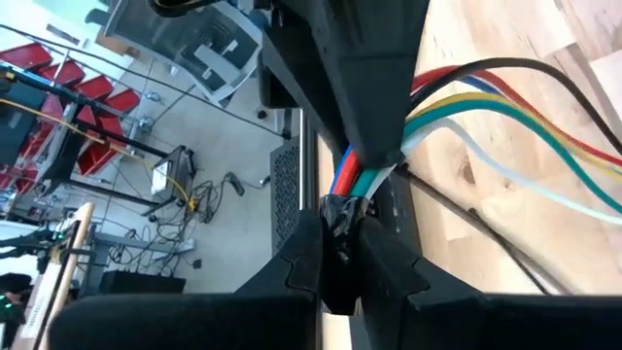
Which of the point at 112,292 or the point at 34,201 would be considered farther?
the point at 34,201

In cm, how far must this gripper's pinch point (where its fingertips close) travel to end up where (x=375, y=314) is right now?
3.4

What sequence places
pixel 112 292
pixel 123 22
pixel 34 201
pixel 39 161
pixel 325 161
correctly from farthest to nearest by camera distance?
pixel 34 201, pixel 39 161, pixel 112 292, pixel 123 22, pixel 325 161

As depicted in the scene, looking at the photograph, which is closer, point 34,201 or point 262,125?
point 262,125

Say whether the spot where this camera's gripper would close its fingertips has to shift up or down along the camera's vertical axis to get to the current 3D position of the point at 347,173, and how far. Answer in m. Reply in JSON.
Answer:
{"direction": "up", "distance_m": 0.021}

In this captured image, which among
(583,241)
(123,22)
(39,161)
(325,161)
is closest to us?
(583,241)

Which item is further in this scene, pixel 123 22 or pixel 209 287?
pixel 209 287

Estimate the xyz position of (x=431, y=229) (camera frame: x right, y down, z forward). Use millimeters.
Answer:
(141, 61, 373)

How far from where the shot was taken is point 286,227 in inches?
36.97

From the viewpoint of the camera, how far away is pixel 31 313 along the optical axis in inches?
70.03

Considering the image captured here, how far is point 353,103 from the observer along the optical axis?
8.5 centimetres

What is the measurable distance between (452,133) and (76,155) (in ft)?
9.089

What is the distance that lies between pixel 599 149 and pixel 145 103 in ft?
14.100

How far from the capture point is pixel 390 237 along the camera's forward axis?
0.283 feet

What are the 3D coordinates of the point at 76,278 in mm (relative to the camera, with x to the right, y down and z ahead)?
(-1513, 639, 1985)

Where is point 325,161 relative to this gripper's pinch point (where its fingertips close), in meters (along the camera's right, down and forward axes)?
(0.009, -0.047, 0.418)

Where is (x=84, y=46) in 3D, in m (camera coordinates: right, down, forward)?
(-2.624, -1.510, 3.558)

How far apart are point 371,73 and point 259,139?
89.55 inches

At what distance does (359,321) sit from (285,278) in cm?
36.5

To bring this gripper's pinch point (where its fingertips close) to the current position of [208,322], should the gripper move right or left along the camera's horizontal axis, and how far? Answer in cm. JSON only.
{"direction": "left", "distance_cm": 2.2}

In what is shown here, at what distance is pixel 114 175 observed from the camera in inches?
147.04

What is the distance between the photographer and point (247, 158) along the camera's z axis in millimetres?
2328

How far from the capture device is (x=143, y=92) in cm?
381.6

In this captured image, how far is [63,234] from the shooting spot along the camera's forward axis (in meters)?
1.968

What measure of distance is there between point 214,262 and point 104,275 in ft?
2.351

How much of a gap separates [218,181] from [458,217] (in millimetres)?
2335

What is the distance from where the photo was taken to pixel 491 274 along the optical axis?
31.6 centimetres
